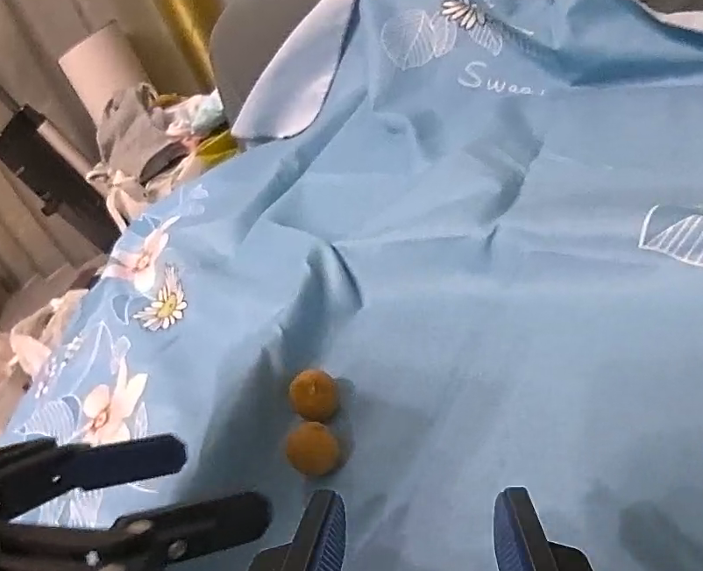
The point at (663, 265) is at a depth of 24.3 cm.
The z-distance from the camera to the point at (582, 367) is 23.5 cm.
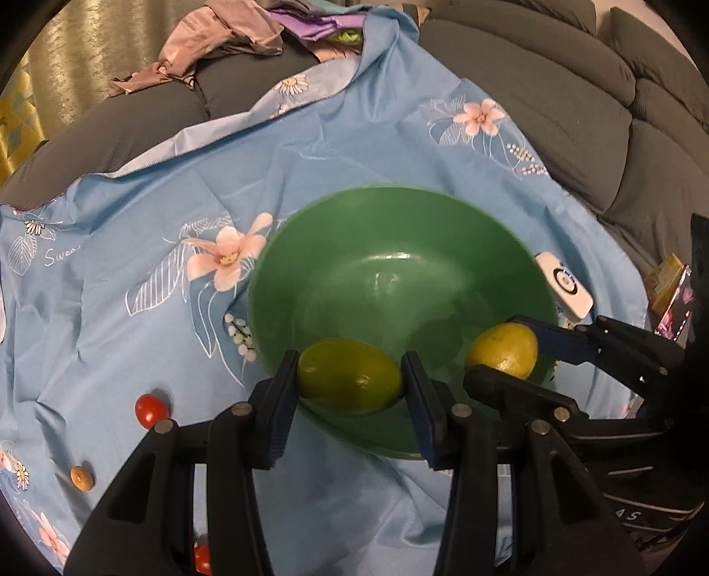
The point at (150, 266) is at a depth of 25.1 cm.
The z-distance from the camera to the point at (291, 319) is 19.8 cm.
